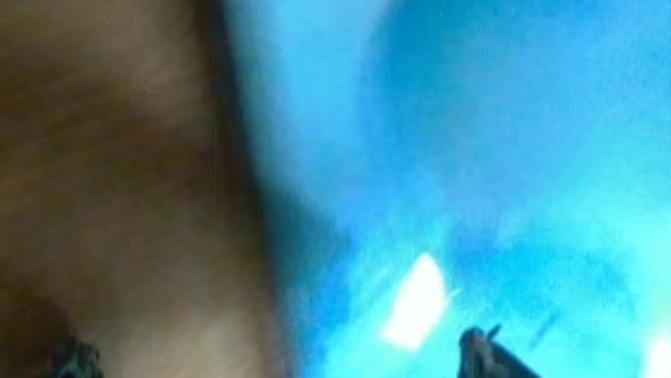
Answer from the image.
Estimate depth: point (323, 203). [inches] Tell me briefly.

The depth of point (323, 203) is 4.0 inches.

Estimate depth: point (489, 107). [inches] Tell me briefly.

The depth of point (489, 107) is 4.3 inches.

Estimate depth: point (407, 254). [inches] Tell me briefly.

The depth of point (407, 254) is 4.4 inches.

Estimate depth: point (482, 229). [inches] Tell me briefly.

The depth of point (482, 229) is 4.6 inches.

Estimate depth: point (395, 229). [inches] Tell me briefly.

The depth of point (395, 229) is 4.3 inches.

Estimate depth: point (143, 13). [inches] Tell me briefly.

The depth of point (143, 13) is 3.5 inches.

